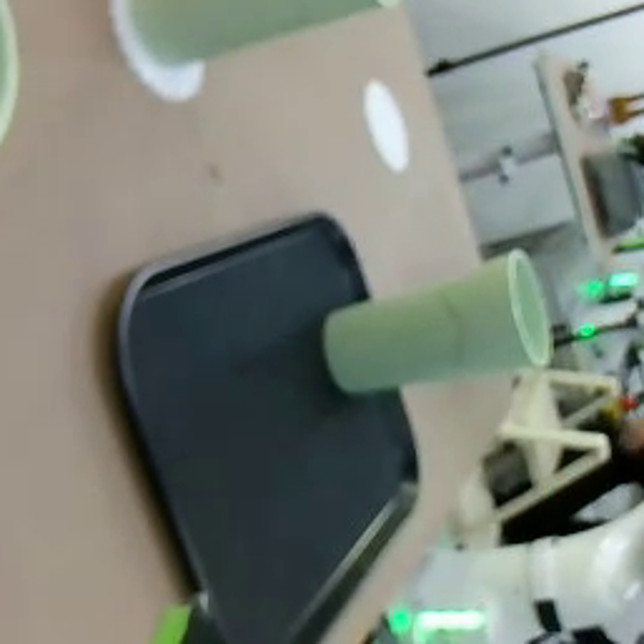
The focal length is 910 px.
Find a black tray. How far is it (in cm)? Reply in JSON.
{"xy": [279, 472], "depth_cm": 59.8}
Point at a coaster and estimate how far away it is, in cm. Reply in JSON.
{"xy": [174, 81], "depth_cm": 59.5}
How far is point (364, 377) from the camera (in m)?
0.695
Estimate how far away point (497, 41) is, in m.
2.799
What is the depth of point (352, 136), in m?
0.871
